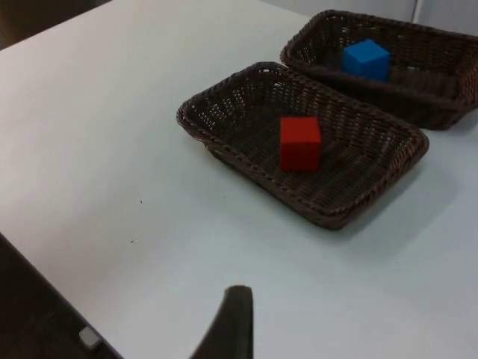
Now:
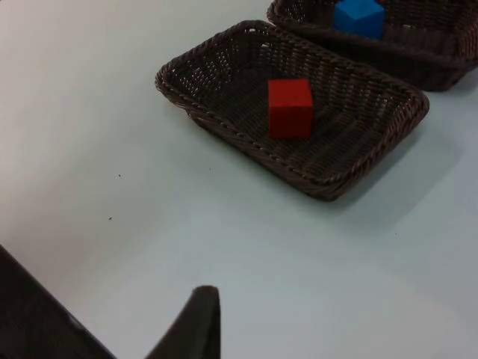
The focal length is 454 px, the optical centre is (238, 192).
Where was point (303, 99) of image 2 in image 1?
[312, 135]
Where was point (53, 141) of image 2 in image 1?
[80, 169]
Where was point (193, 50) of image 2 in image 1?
[212, 88]
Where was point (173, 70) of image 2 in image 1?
[193, 106]
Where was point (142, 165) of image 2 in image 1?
[161, 193]
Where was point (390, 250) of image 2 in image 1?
[392, 278]
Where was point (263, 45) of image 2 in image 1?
[276, 84]
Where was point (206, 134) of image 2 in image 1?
[221, 165]
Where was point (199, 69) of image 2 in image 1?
[217, 106]
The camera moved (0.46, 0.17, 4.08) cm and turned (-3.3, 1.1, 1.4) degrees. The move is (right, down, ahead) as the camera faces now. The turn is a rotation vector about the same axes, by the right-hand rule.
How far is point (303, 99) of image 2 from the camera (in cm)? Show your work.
Same point in image 1: (312, 135)
Lens distortion: small
With the camera's turn undone = (312, 135) rotated by (3.3, -1.1, -1.4) degrees = (302, 107)
Disparity in y = 107 - 99 = 8 px, too small to triangulate
Estimated depth ≈ 51.8 cm
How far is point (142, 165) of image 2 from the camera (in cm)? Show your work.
Same point in image 1: (161, 193)
Lens distortion: small
With the camera's turn undone = (161, 193) rotated by (3.3, -1.1, -1.4) degrees = (152, 169)
Disparity in x = 152 - 142 = 10 px
Pixels from centre = 152 - 238 = -86 px
Depth = (focal length * move right - pixels from centre * move ahead) / disparity = (454 * 0.46 - (-86) * 4.08) / 10 = (208.84 - (-350.88)) / 10 = 559.72 / 10 = 56.0 cm
